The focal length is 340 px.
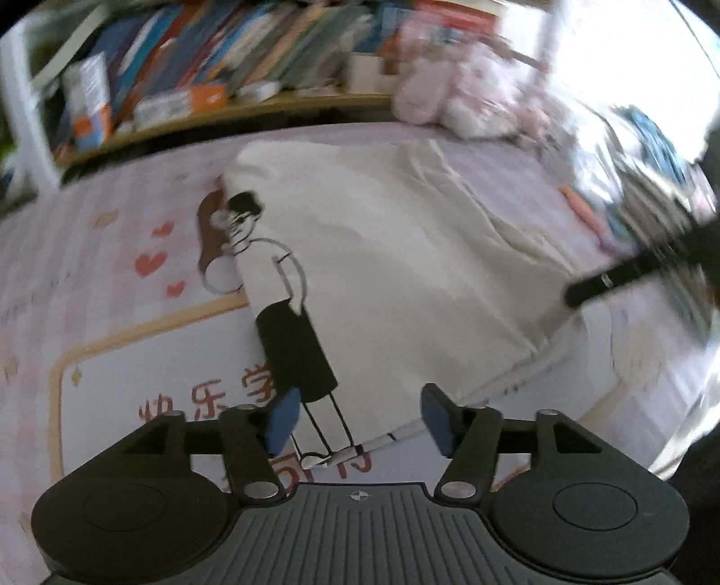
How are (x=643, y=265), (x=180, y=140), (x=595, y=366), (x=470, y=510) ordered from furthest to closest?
(x=180, y=140), (x=595, y=366), (x=643, y=265), (x=470, y=510)

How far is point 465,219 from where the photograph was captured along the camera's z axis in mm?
306

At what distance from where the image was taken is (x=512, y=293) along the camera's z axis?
0.255 meters

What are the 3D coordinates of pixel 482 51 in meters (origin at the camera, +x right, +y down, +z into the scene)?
(0.197, -0.420, 0.401)

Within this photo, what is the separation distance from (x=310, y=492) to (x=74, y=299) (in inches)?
11.88

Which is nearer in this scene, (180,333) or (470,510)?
(470,510)

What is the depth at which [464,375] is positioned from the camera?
0.215 metres

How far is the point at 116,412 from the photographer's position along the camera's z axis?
6.74 inches

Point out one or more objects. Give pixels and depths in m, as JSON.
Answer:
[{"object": "pink checked table", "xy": [104, 251], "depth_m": 0.260}, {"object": "bookshelf", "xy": [189, 67], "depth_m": 0.372}, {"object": "white garment", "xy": [405, 251], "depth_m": 0.276}, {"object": "white pen", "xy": [383, 443], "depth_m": 0.186}]

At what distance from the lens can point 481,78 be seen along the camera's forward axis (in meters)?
0.419

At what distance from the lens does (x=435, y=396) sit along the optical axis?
12.2cm

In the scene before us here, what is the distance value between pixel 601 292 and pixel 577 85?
1.305m

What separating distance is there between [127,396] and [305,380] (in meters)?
0.125

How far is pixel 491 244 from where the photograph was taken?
281 millimetres

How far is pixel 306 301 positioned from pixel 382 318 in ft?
0.178

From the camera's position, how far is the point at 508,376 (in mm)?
221

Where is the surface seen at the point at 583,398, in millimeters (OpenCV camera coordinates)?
(171, 68, 212)

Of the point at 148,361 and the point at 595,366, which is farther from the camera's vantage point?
the point at 595,366
